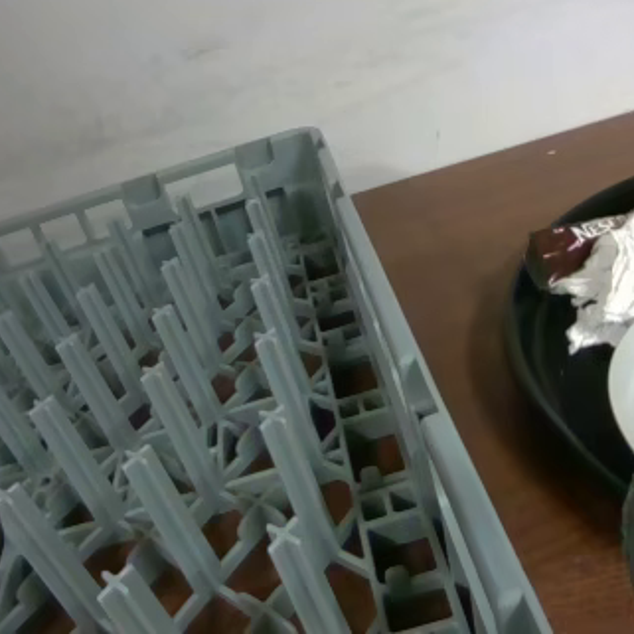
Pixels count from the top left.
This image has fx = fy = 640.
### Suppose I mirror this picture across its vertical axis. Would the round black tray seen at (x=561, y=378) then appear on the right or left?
Left

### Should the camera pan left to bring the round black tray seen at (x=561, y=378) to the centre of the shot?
No

